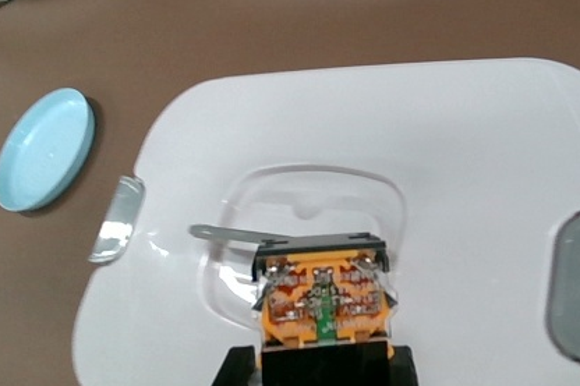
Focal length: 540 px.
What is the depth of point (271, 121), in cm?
34.9
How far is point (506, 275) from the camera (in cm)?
24.2
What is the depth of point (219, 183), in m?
0.348
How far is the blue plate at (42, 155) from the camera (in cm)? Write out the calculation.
Real span ≈ 18.1 cm
Opposite edges: (6, 209), (82, 96)
Apparent span = √((82 - 6)² + (209 - 96)²) = 136 px
Depth = focal length × real span / apparent span = 540 × 18.1 / 136 = 71.9 cm
